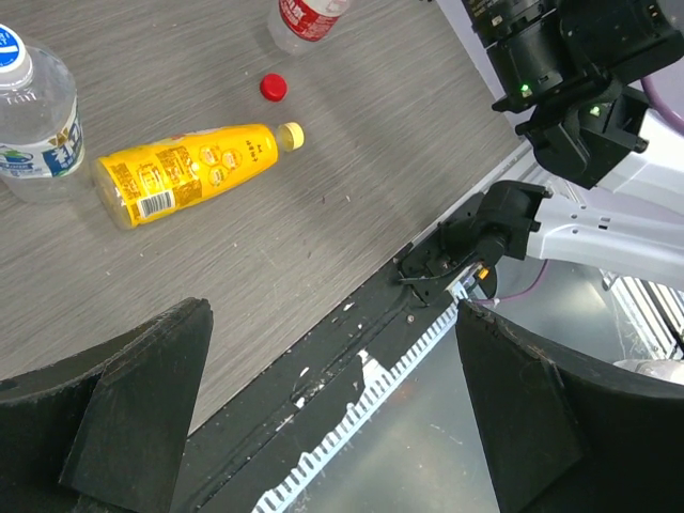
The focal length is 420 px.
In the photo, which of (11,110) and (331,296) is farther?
(331,296)

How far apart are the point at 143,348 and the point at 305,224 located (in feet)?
1.348

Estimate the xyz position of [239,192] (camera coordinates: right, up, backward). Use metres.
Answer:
(-0.117, 0.075, -0.476)

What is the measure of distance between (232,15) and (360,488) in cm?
58.4

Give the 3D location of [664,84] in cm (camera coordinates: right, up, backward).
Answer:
(45.0, 24.4, -58.1)

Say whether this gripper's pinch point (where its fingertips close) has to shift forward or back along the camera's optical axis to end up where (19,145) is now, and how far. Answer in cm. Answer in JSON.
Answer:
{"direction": "forward", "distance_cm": 11.5}

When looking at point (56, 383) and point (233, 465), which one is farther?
point (233, 465)

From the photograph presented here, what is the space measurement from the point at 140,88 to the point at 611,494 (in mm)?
508

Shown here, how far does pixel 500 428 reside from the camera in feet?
0.359

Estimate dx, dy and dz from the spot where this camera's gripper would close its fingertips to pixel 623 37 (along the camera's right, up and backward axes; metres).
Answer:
(0.184, 0.160, -0.118)

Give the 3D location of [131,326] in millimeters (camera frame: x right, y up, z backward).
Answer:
(-205, -66, -405)

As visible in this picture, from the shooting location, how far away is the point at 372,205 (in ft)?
1.817

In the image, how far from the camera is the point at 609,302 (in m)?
0.747

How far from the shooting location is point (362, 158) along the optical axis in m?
0.559

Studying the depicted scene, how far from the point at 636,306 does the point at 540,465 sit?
2.832ft

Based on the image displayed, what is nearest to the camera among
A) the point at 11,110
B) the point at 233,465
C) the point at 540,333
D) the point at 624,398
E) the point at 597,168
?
the point at 624,398

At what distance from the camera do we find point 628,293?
77.9 cm

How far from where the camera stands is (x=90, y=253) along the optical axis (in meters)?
0.399

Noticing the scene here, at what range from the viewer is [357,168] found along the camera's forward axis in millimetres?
553

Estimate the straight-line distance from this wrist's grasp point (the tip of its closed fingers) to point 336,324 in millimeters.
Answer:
359

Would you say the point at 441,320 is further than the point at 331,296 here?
Yes

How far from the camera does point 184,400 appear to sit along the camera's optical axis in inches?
4.91

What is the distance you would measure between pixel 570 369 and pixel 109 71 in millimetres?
503

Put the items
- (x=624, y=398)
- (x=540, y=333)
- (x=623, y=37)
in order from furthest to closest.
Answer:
(x=540, y=333) → (x=623, y=37) → (x=624, y=398)

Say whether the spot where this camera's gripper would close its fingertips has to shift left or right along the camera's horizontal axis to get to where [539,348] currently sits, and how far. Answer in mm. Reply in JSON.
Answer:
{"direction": "right", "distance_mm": 49}

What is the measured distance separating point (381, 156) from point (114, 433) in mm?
527

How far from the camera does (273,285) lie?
0.476 meters
